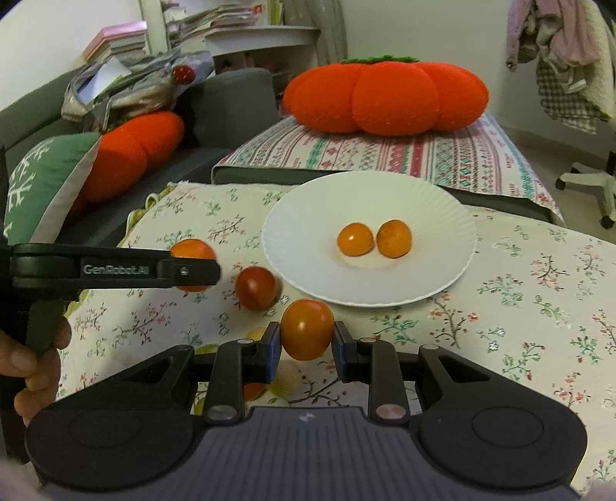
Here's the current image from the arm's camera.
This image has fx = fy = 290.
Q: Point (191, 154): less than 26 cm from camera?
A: No
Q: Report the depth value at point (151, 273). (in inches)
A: 5.1 in
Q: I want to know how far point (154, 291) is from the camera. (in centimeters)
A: 30.3 cm
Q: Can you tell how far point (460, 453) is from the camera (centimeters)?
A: 3.9 cm
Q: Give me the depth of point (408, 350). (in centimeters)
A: 20.5 cm
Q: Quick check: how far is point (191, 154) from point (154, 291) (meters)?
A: 0.375 m
